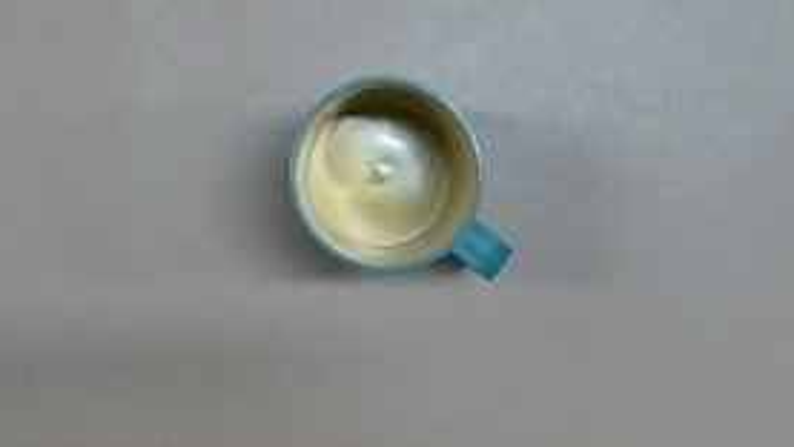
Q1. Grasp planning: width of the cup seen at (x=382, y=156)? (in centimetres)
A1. 9.0

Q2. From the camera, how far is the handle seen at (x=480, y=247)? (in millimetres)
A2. 540

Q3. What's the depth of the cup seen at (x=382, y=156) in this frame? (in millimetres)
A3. 560

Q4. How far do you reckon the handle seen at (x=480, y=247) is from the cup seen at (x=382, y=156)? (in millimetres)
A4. 70

